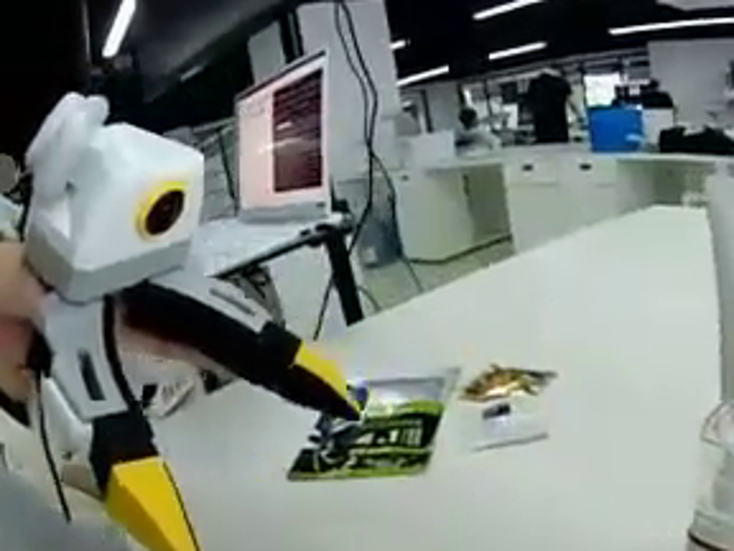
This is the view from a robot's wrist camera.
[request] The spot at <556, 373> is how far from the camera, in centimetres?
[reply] 44.0
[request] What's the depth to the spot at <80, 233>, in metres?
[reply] 0.200
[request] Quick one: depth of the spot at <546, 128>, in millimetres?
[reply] 4369
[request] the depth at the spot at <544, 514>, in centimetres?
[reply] 27.6
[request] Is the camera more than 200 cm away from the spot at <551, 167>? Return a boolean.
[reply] True
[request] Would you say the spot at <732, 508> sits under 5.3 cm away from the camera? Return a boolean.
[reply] False
